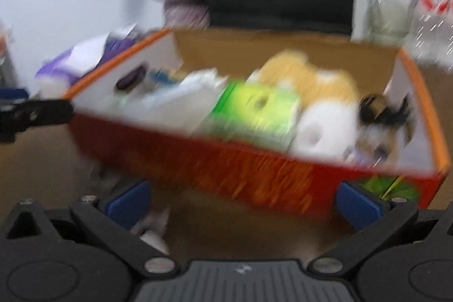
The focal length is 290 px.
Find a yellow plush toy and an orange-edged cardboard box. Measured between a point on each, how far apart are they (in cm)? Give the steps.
Yellow plush toy: pixel (287, 70), depth ≈ 27.2 cm
Orange-edged cardboard box: pixel (253, 176), depth ≈ 19.0 cm
Difference across the image ≈ 9.1 cm
Depth difference = 27.2 − 19.0 = 8.2 cm
Straight-line distance = √(difference across the image² + depth difference²) = √(9.1² + 8.2²) = 12.2 cm
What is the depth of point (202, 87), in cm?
25.6
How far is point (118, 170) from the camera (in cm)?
25.3
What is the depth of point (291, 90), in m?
0.26
